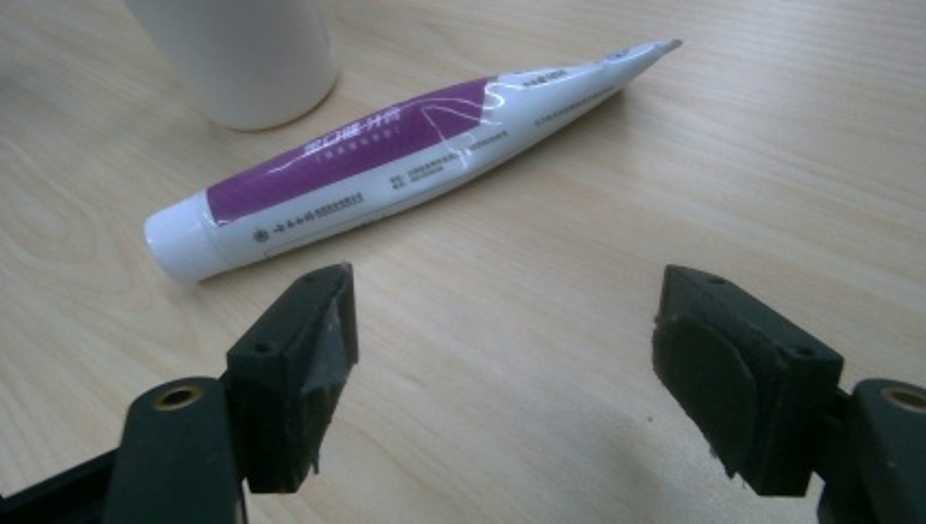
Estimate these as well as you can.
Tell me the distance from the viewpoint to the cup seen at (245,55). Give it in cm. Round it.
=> 19 cm
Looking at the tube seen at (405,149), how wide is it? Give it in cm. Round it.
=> 4 cm
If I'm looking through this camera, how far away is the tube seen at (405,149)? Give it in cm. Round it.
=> 17 cm
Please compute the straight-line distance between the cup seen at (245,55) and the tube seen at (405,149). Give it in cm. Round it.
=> 8 cm
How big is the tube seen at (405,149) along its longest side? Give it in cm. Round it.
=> 20 cm
